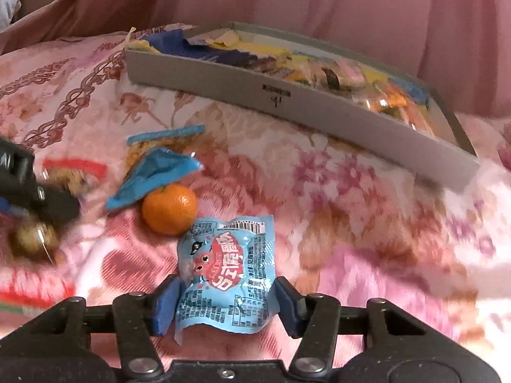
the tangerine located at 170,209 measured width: 3.8cm
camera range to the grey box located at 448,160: 17.2cm
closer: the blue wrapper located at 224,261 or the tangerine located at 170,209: The blue wrapper
